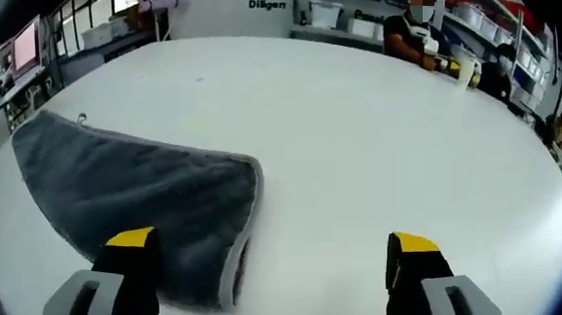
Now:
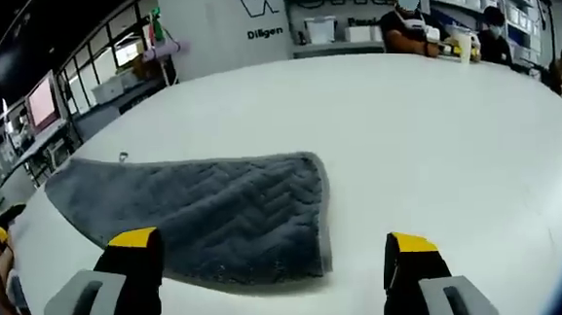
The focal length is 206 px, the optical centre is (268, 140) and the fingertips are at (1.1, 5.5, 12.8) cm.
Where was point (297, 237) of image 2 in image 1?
[206, 262]
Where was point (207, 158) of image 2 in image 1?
[152, 140]
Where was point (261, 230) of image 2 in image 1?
[177, 242]
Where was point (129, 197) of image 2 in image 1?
[74, 168]
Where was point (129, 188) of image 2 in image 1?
[76, 157]
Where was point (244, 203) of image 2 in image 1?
[169, 205]
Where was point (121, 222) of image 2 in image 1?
[62, 194]
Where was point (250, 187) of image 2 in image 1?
[180, 187]
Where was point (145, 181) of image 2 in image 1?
[92, 152]
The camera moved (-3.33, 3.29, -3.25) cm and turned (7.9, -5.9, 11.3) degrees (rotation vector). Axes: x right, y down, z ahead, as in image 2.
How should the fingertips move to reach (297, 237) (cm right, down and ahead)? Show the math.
Match in image 1: (206, 262)
Lens distortion: too large to triangulate
Depth by eye: about 12.8 cm
Right of the camera: about 1.9 cm
Down from the camera: about 6.6 cm
Offset = (right, down, depth) - fingertips = (1.9, 6.6, 12.8) - (1.1, 5.5, 12.8) = (0.8, 1.1, 0.0) cm
Is that point where the fingertips would close? maybe
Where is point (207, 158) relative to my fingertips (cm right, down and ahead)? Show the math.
Match in image 1: (152, 140)
Lens distortion: significant, but it mostly cancels in the depth
Corrected for the turn = (152, 140) rotated by (-7.9, 5.9, -11.3) degrees = (182, 188)
Disparity in y = 188 - 158 = 30 px
Pixels from centre = 188 - 140 = 48 px
Depth = (focal length * move down - pixels from centre * move ahead) / disparity = (206 * 3.29 - 48 * (-3.25)) / 30 = (677.74 - (-156)) / 30 = 833.74 / 30 = 27.8 cm
Right of the camera: about -8.5 cm
Down from the camera: about 2.6 cm
Offset = (right, down, depth) - fingertips = (-8.5, 2.6, 27.8) - (1.1, 5.5, 12.8) = (-9.6, -2.9, 15.0) cm
Is that point where the fingertips would close? no
